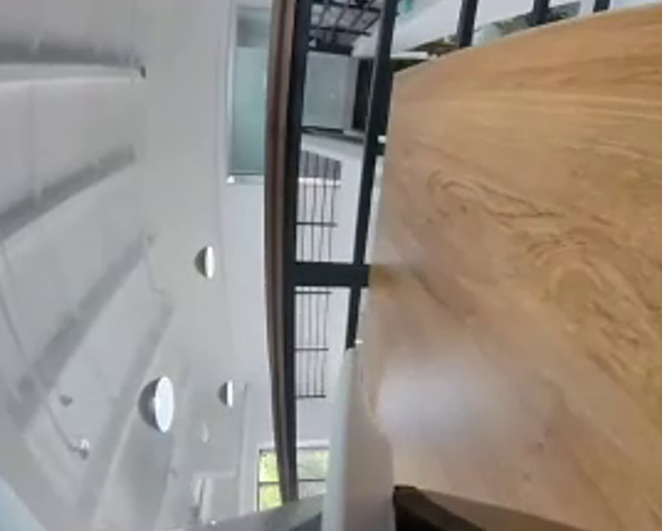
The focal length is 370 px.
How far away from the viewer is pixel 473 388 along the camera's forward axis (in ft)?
1.110

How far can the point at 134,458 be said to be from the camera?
12.462 feet

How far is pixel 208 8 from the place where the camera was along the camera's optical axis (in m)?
4.432

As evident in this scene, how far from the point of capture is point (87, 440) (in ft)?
10.577

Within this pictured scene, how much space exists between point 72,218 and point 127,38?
2.299 metres

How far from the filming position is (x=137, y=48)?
4.306 meters

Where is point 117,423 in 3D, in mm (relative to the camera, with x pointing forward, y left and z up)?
(3756, 2427, -1686)

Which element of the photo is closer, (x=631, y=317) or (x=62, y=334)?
(x=631, y=317)

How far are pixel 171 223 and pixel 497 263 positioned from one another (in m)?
5.478

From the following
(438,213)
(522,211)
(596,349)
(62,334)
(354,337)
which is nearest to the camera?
(596,349)

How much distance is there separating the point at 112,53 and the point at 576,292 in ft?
17.348

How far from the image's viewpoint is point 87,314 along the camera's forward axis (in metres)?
3.784

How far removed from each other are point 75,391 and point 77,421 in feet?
0.953

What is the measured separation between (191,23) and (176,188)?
2177mm

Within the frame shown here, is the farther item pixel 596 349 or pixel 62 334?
pixel 62 334

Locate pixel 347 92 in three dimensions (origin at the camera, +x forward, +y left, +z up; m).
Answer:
(5.273, -0.188, 2.508)

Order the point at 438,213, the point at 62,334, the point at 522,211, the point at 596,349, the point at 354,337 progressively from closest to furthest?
1. the point at 596,349
2. the point at 522,211
3. the point at 438,213
4. the point at 354,337
5. the point at 62,334

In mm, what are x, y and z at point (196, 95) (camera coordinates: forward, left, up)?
(4837, 1822, 2279)

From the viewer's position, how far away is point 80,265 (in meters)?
3.797

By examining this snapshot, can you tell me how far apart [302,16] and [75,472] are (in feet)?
12.968

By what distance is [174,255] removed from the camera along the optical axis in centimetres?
529.3

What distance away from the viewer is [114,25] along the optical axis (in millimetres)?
3838

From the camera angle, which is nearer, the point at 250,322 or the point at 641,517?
the point at 641,517
